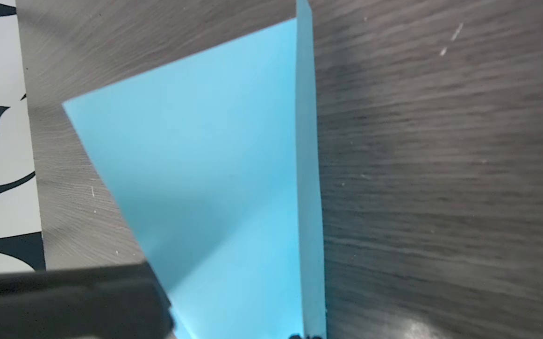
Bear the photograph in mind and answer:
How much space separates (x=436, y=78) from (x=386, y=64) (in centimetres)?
1.7

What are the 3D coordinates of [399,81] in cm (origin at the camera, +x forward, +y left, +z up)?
(9.5, -4.1, 2.6)

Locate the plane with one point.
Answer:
(223, 180)

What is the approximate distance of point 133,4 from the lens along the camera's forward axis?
22.5 cm

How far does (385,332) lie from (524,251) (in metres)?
0.053

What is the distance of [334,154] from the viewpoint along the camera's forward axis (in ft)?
0.375

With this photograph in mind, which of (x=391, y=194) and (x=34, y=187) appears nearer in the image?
(x=391, y=194)

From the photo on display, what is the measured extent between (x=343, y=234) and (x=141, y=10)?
192 millimetres

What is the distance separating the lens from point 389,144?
0.099m

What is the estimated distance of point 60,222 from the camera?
423 millimetres

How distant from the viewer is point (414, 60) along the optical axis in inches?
3.58

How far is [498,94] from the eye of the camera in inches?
2.97

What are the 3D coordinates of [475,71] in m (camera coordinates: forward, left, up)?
(0.079, -0.056, 0.025)

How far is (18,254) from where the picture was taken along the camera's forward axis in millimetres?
556

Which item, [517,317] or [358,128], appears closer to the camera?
[517,317]

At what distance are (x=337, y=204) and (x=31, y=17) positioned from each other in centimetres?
48.7

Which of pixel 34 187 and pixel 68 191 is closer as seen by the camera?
pixel 68 191

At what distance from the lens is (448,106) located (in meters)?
0.085
